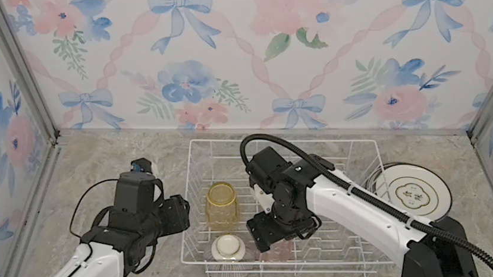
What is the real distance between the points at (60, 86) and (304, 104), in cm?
64.1
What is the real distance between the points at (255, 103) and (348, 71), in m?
0.25
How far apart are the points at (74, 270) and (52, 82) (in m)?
0.74
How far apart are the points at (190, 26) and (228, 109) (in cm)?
26.3
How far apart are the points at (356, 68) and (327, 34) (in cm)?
13.3
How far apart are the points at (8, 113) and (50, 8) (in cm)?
26.9
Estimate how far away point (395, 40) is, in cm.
105.4
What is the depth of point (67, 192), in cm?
110.4
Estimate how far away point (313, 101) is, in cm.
119.6
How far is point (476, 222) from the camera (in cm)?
105.2
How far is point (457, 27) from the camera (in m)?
1.02
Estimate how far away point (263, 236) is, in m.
0.83
